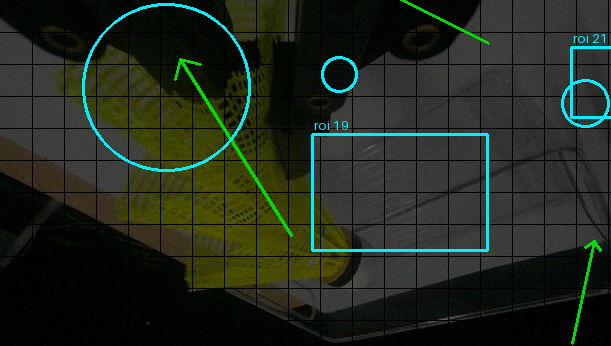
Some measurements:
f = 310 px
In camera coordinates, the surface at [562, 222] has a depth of 28.2 centimeters.
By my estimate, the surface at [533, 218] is 28.2 centimeters from the camera.
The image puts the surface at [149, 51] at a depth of 5.5 centimeters.
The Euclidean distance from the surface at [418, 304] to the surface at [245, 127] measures 28.9 centimeters.
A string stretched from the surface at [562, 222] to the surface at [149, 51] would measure 35.2 centimeters.
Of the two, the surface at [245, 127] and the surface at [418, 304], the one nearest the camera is the surface at [245, 127].
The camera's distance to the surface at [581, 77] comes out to 19.2 centimeters.
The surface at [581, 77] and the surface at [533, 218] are 14.0 centimeters apart.
